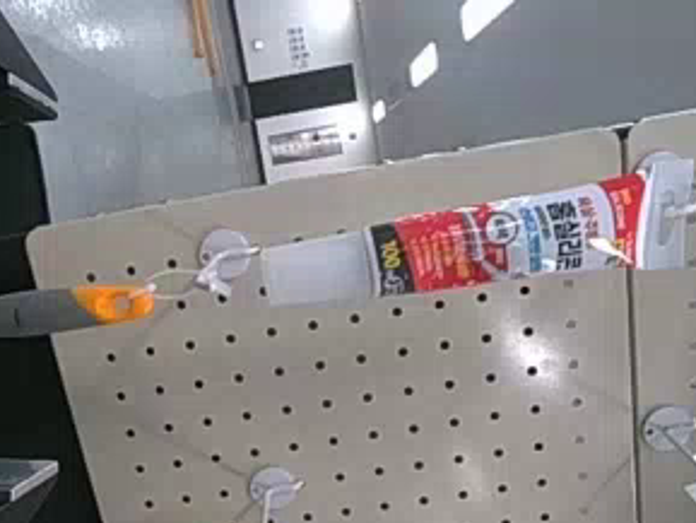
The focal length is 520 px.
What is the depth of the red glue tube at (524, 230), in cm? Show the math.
Physical span ≈ 20.6 cm
Opposite edges: (262, 263), (683, 211)
Span in the image = sqrt((683 - 262)^2 + (263 - 211)^2) = 424 px
Depth = focal length * physical span / span in the image = 520 * 20.6 / 424 = 25.3 cm
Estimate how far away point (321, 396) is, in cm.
36.9
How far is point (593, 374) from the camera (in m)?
0.362
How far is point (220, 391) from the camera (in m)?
0.371
